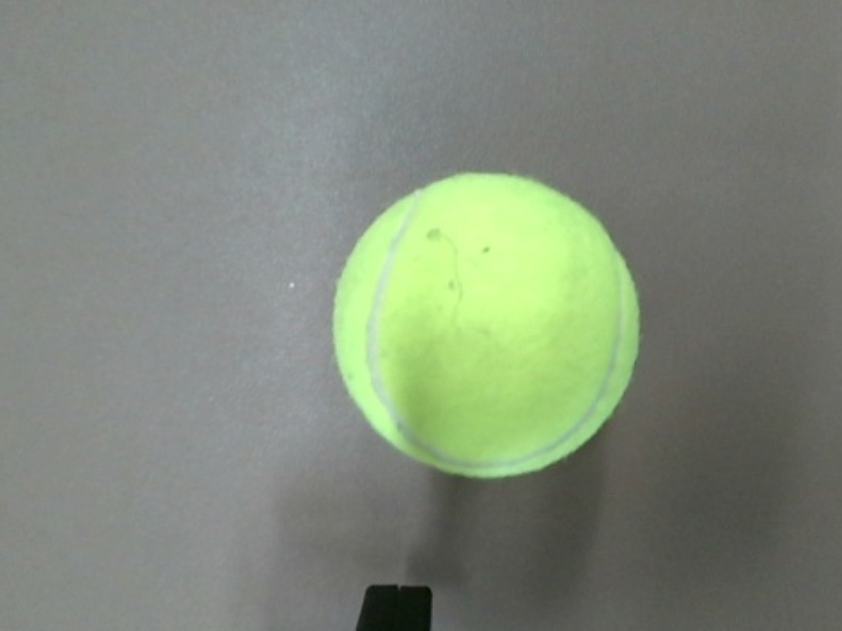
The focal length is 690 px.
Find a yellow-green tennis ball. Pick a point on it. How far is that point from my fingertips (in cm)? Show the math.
Where the fingertips would meet: at (396, 625), depth ≈ 16.4 cm
Yellow-green tennis ball: at (488, 314), depth ≈ 12.7 cm
Forward = object depth − fingertip depth = 12.7 − 16.4 = -3.7 cm
Right of the fingertips ≈ 1.9 cm
Down from the fingertips ≈ -7.2 cm
Distance = √(forward² + right² + down²) = √((-3.7)² + 1.9² + (-7.2)²) = 8.3 cm
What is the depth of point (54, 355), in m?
0.181
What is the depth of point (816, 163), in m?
0.174
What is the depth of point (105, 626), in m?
0.186
